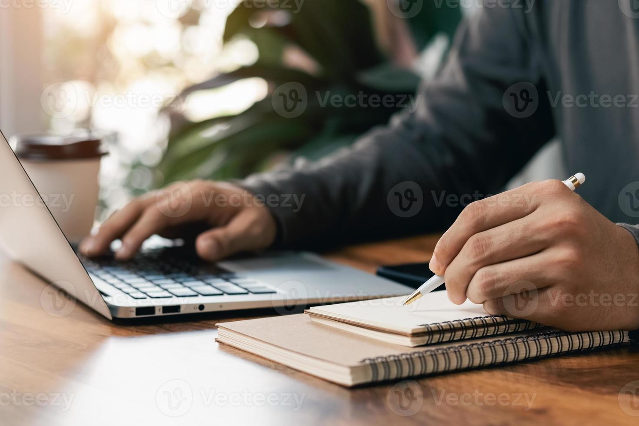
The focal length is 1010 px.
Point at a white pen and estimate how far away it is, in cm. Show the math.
Pixel: (440, 279)
Opposite edges: (402, 303), (583, 174)
Apparent size = √((583 − 402)² + (303 − 174)²) = 222 px
Real size ≈ 14.0 cm
Distance from the camera = focal length × real size ÷ apparent size = 1010 × 14.0 ÷ 222 = 63.7 cm
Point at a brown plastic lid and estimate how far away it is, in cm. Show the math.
Pixel: (59, 146)
Opposite edges: (14, 147), (104, 146)
Apparent size = √((104 − 14)² + (147 − 146)²) = 90 px
Real size ≈ 8.1 cm
Distance from the camera = focal length × real size ÷ apparent size = 1010 × 8.1 ÷ 90 = 90.9 cm
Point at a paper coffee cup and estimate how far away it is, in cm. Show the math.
Pixel: (65, 176)
Opposite edges: (47, 135), (88, 234)
Apparent size = √((88 − 47)² + (234 − 135)²) = 107 px
Real size ≈ 9.7 cm
Distance from the camera = focal length × real size ÷ apparent size = 1010 × 9.7 ÷ 107 = 91.6 cm
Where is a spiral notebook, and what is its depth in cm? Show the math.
Pixel: (391, 358)
Opposite edges: (216, 339), (622, 342)
Apparent size = √((622 − 216)² + (342 − 339)²) = 406 px
Real size ≈ 24.0 cm
Distance from the camera = focal length × real size ÷ apparent size = 1010 × 24.0 ÷ 406 = 59.7 cm
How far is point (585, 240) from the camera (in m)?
0.620
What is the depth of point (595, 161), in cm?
95.6
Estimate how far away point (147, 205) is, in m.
0.859
